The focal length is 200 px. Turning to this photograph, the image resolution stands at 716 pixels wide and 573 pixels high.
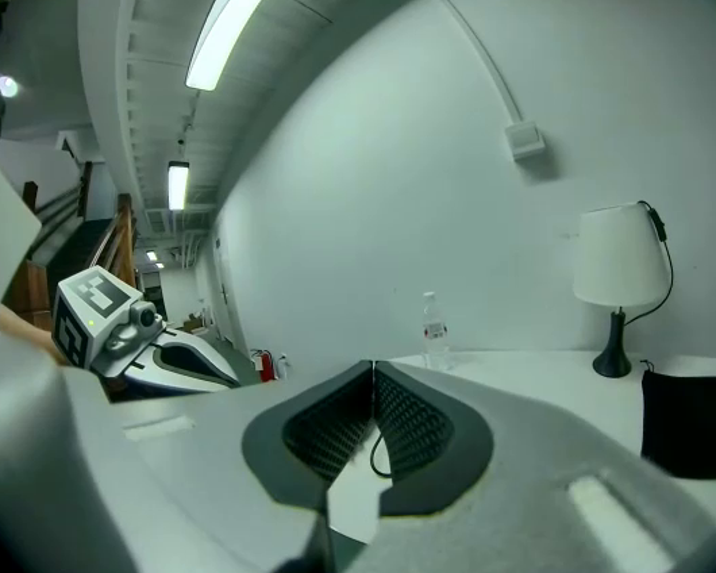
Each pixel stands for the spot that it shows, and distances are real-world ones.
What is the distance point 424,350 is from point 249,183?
1857 millimetres

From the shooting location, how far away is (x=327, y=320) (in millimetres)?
1087

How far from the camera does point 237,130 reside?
153.3 centimetres

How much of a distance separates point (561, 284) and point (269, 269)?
5.362 feet

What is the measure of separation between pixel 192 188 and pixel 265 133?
6.590ft

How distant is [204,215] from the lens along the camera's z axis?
3.143 metres

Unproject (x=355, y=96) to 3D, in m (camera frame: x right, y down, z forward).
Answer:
(-0.026, -0.795, 0.654)

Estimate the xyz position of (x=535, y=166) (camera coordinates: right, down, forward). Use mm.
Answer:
(444, -292, 350)

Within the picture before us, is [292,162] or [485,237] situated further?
[292,162]

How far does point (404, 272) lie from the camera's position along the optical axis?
70.1 centimetres

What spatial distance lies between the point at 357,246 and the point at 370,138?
0.435m

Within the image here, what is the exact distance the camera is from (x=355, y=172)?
0.746 meters

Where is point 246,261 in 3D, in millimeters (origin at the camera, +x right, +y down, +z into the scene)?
(-1090, -225, 1880)

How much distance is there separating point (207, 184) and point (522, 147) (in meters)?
3.507

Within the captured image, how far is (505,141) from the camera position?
1.239 feet

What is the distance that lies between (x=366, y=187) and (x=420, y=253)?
0.336 meters

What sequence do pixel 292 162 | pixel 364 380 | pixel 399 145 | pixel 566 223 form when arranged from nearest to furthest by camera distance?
pixel 364 380 < pixel 566 223 < pixel 399 145 < pixel 292 162

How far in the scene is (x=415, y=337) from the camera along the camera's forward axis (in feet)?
2.395

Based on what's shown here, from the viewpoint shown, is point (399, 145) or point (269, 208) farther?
point (269, 208)

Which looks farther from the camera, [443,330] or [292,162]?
[292,162]

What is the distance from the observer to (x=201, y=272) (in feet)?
13.814

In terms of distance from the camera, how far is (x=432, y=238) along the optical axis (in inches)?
23.61

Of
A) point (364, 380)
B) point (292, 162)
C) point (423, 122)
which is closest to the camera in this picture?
point (364, 380)
